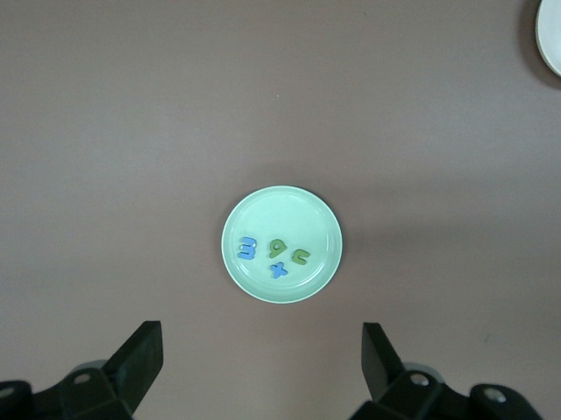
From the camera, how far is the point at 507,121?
About 562 mm

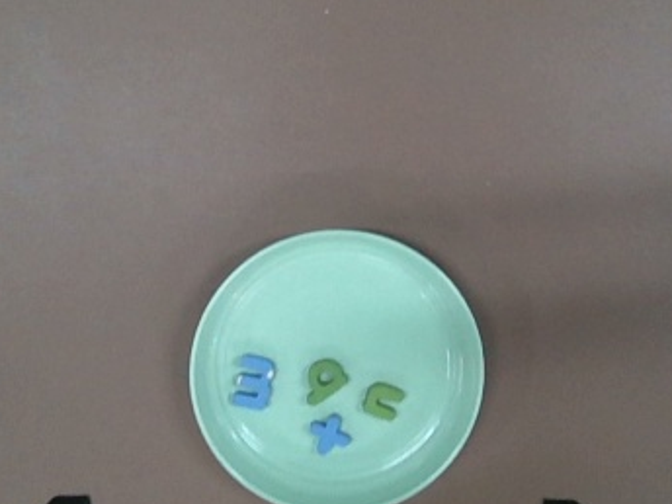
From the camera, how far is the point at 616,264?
About 536 mm

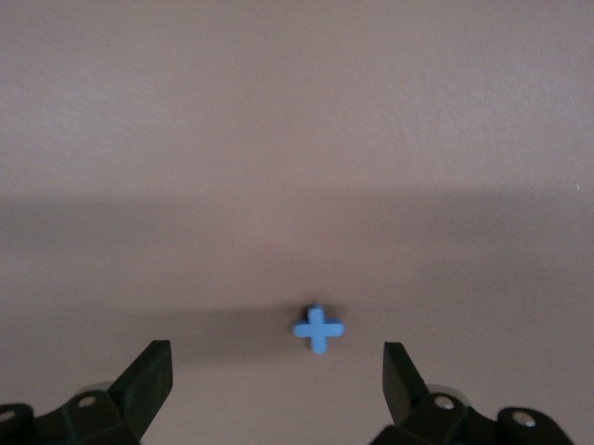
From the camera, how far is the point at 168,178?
About 205 mm

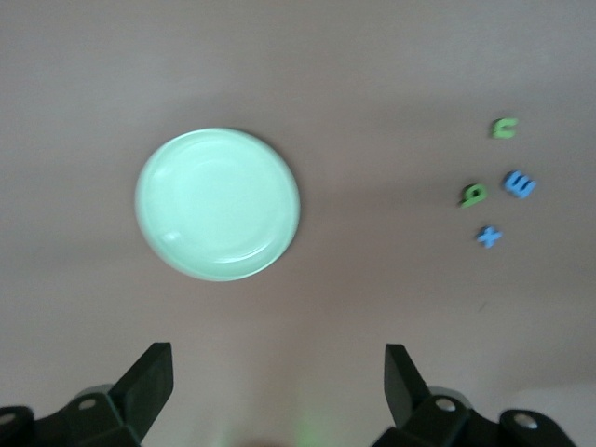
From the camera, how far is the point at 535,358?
About 580 mm

